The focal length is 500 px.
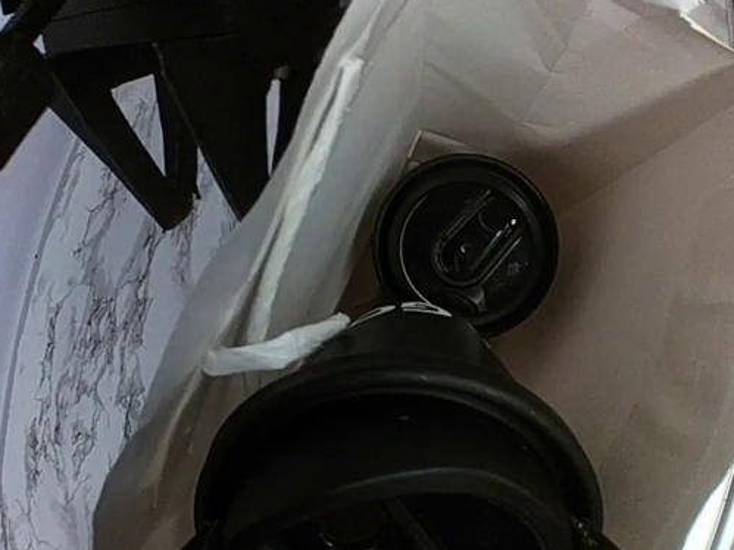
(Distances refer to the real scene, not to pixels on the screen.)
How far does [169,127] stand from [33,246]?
52.7cm

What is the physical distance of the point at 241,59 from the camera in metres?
0.10

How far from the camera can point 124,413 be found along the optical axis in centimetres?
44.2

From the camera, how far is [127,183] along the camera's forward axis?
149 mm

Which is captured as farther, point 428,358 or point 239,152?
point 239,152

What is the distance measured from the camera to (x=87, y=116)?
127mm

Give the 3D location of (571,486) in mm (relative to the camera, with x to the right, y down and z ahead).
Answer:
(39, 41, 85)

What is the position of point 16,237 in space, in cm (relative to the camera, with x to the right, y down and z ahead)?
(-44.7, -5.2, 52.8)

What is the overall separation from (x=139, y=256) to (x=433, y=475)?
47.6 cm

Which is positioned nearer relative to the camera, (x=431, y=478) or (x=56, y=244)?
(x=431, y=478)

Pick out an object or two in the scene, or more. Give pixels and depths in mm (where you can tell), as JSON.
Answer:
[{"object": "lidded takeout coffee cup", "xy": [397, 475], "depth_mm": 68}, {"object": "paper bag", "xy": [649, 153]}]

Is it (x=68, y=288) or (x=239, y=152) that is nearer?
(x=239, y=152)

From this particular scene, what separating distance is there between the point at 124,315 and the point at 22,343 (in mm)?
200

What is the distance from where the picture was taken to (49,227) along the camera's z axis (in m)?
0.54

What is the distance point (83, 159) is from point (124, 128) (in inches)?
19.75

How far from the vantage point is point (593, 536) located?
0.236 feet

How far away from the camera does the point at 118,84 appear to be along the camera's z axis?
134 mm

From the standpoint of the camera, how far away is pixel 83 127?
0.423 feet
